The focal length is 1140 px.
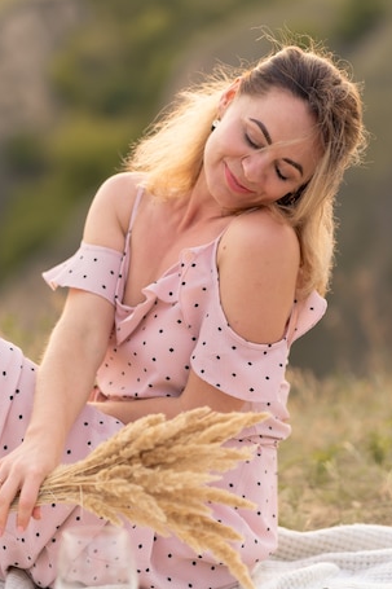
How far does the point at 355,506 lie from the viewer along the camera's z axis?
11.6 feet

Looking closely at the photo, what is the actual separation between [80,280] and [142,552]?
66 centimetres

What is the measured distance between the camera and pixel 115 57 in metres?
41.5

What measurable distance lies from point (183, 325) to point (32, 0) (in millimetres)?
39113

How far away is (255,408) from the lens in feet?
8.59

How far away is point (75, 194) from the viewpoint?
39.1 m

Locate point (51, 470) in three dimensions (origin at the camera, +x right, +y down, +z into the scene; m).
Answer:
(-0.29, 0.35, 2.28)

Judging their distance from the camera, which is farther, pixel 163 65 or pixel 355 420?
pixel 163 65

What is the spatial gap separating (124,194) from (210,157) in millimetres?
365

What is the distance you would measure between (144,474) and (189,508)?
93 mm

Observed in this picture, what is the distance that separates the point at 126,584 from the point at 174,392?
99 centimetres

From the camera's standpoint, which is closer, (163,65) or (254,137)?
(254,137)

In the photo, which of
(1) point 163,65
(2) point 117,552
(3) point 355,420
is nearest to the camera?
(2) point 117,552

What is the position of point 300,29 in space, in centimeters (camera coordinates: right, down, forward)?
(325, -824, 3523)

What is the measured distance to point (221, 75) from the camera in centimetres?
300

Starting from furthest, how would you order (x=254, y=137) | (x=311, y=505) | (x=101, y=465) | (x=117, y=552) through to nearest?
(x=311, y=505)
(x=254, y=137)
(x=101, y=465)
(x=117, y=552)

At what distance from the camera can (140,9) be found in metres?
42.4

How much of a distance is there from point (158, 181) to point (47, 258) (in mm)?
33206

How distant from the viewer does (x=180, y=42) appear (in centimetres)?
4099

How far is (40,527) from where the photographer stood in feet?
8.28

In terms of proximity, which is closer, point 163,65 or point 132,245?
point 132,245

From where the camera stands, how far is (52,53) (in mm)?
40721

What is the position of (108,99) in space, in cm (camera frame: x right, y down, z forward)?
(-319, -709, 4134)
